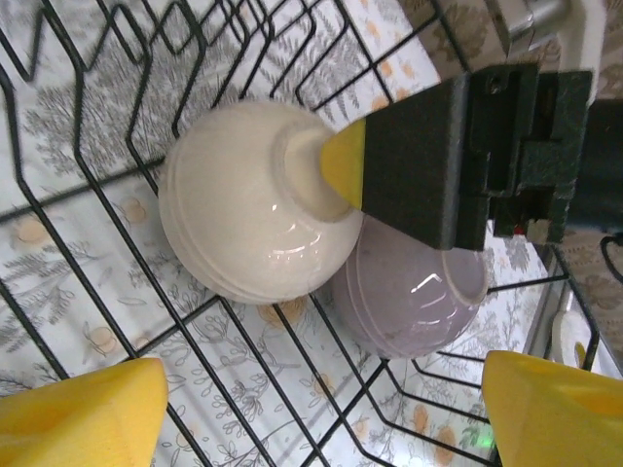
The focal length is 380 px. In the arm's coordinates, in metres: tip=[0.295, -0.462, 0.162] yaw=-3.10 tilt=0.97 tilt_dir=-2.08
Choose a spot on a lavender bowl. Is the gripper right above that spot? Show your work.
Lavender bowl: at (407, 297)
Where the gripper would land: (161, 368)
Offset right in the picture ≈ 0.113 m
Offset up in the picture ≈ 0.037 m
Picture right, in the arm's axes = (cos(yaw), sin(yaw)) = (cos(-3.10), sin(-3.10)) = (-0.999, -0.042)
Picture up, in the arm's axes = (-sin(yaw), cos(yaw)) = (0.042, -0.999)
Move = offset right × picture right + offset up × picture up = 0.113 × (-0.999, -0.042) + 0.037 × (0.042, -0.999) = (-0.111, -0.042) m
Goal = tip + move = (0.295, -0.462) + (-0.111, -0.042) = (0.184, -0.504) m
Length of the move = √((-0.111)² + (-0.042)²) = 0.119 m
Lined up (within 0.02 m)? 0.119 ≥ 0.02, so no
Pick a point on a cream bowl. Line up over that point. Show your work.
Cream bowl: at (256, 224)
Where the gripper would land: (161, 368)
Offset right in the picture ≈ 0.011 m
Offset up in the picture ≈ 0.059 m
Picture right, in the arm's axes = (cos(yaw), sin(yaw)) = (cos(-3.10), sin(-3.10)) = (-0.999, -0.042)
Picture up, in the arm's axes = (-sin(yaw), cos(yaw)) = (0.042, -0.999)
Move = offset right × picture right + offset up × picture up = 0.011 × (-0.999, -0.042) + 0.059 × (0.042, -0.999) = (-0.009, -0.059) m
Goal = tip + move = (0.295, -0.462) + (-0.009, -0.059) = (0.286, -0.521) m
Length of the move = √((-0.009)² + (-0.059)²) = 0.060 m
Lined up before the move (within 0.02 m)? 0.060 ≥ 0.02, so no
